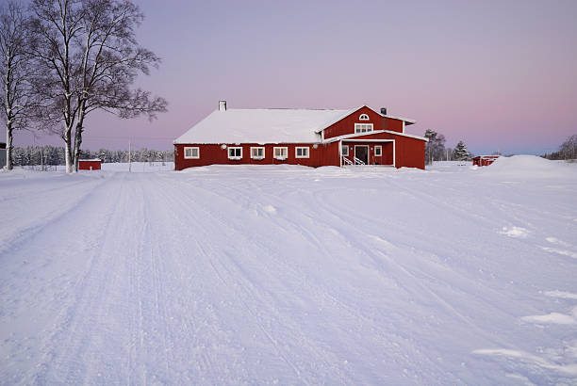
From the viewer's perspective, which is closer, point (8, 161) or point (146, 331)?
point (146, 331)

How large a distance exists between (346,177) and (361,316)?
1399cm

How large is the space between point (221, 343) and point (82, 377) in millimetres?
840

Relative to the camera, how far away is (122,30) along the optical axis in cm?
2323

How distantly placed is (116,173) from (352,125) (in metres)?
21.0

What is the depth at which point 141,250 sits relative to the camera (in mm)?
4449

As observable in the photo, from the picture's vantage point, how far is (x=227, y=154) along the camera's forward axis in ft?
104

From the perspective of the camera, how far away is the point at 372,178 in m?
15.4

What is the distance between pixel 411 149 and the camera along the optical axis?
91.6 feet

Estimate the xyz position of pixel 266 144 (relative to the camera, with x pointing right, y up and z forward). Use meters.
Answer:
(-2.08, 4.55, 31.70)

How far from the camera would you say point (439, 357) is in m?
2.28

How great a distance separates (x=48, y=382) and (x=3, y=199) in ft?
30.0

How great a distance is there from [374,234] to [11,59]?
3029 cm

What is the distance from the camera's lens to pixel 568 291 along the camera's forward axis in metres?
3.39

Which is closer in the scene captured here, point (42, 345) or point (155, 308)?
point (42, 345)

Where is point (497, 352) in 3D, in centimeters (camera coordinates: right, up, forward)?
(145, -111, 235)

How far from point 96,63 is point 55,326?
84.2ft

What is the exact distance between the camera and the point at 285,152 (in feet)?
105

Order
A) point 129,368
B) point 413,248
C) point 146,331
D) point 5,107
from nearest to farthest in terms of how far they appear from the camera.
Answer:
point 129,368
point 146,331
point 413,248
point 5,107

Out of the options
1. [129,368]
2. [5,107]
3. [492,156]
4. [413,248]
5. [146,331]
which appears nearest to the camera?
[129,368]

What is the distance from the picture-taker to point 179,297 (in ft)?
10.1

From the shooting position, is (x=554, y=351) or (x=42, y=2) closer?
(x=554, y=351)

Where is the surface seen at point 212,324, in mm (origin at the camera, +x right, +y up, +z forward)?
(-590, -1023, 2629)
